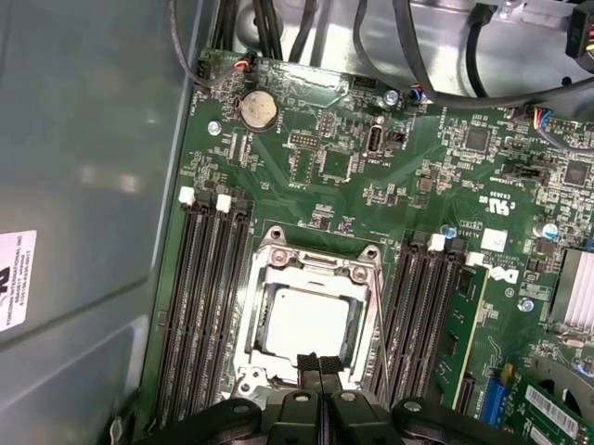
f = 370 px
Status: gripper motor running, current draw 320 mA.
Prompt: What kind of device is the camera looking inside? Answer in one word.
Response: Computer

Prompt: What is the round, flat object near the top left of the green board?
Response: It is a coin cell battery.

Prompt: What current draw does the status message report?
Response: 320 mA

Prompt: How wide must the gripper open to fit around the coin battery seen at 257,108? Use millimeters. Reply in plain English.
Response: Around 20 mm across.

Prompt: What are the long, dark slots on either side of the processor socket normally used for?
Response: Holding memory modules

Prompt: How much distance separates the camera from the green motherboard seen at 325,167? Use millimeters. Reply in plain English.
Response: Roughly 209 mm.

